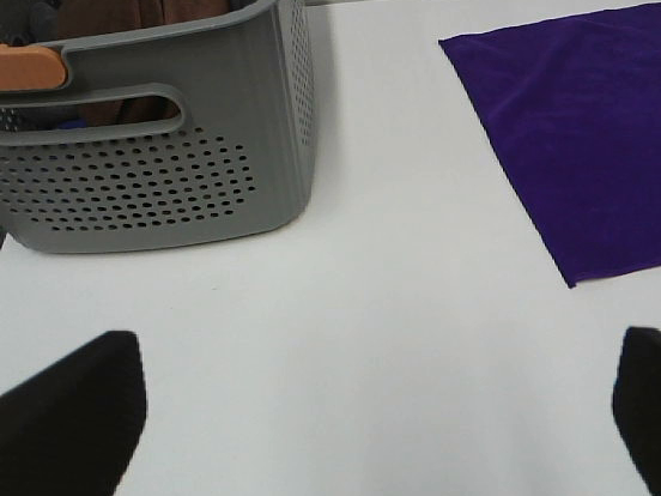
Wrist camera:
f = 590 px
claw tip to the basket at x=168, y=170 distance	31.1 centimetres
